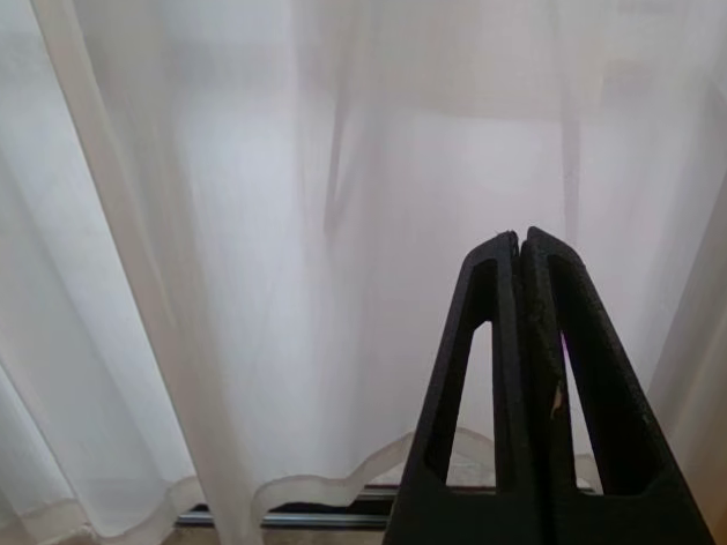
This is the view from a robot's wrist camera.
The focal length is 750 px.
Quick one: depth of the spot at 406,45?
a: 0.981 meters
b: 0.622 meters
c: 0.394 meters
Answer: b
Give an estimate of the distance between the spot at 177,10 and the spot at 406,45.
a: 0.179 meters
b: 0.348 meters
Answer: a
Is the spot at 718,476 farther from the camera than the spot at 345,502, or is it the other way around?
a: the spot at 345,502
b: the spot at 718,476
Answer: a
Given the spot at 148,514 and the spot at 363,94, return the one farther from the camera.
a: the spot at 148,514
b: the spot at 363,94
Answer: a
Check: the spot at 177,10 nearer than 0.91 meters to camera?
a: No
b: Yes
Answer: b
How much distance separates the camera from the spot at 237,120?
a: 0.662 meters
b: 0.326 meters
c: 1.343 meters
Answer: a
